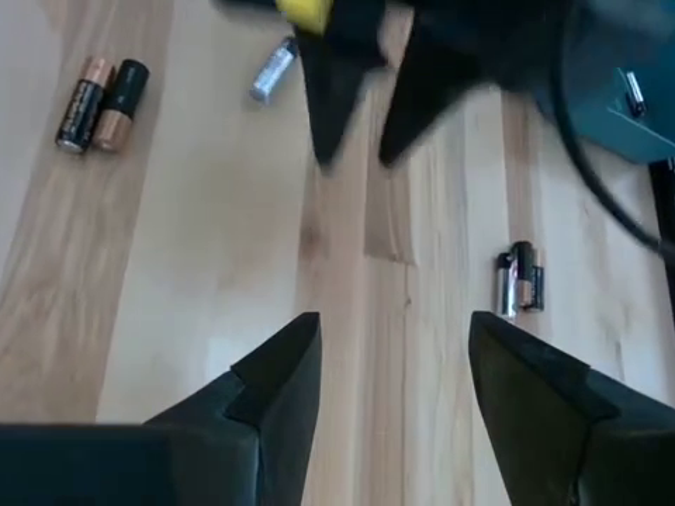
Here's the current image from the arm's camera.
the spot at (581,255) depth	389 millimeters.
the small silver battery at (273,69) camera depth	278 millimeters.
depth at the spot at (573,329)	361 millimeters.
